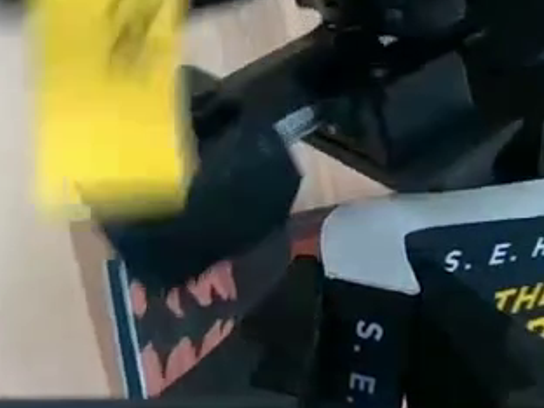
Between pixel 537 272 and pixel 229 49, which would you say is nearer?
pixel 537 272

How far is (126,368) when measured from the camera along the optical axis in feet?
0.841

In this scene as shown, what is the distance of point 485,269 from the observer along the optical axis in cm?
12.2

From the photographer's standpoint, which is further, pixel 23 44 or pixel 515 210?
pixel 23 44

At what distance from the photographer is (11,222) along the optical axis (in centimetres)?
25.0

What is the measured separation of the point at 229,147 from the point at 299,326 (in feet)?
0.117

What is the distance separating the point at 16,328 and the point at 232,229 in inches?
7.32

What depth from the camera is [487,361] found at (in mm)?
64

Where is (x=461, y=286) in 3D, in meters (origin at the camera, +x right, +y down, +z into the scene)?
(0.030, 0.013, 0.087)

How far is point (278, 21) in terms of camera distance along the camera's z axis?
0.295 meters

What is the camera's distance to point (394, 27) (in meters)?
0.110

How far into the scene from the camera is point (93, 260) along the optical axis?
259 mm

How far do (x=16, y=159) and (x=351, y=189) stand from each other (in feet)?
0.525

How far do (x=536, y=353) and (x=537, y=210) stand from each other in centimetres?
6.5

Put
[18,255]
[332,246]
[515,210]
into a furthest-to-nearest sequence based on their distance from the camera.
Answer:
[18,255], [515,210], [332,246]

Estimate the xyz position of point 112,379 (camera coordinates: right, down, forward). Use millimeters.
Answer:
(-70, 77, 258)

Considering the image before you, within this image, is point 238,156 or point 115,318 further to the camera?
point 115,318

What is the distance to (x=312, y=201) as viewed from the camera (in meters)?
0.292

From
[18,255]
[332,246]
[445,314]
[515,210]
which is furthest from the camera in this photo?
[18,255]

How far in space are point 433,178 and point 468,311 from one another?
1.88 inches

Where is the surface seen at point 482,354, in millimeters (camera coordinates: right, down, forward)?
(25, 18, 66)

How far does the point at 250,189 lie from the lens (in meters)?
0.097

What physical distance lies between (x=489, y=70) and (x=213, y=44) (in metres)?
0.189
